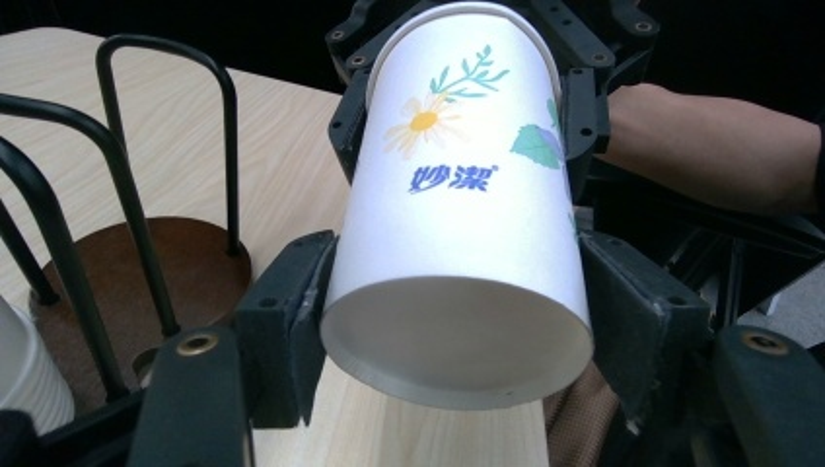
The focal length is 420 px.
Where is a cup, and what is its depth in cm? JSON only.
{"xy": [458, 242], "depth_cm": 7.3}
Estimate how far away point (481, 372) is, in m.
0.09
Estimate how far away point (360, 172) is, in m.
0.10
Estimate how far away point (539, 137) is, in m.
0.10
